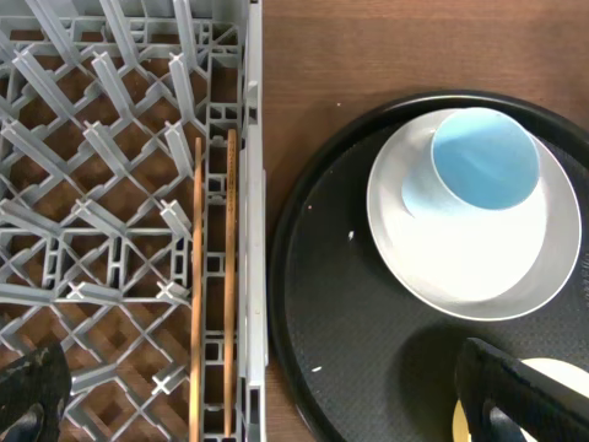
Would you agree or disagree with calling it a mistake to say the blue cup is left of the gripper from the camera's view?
agree
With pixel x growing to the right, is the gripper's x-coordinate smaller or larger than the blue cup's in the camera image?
smaller
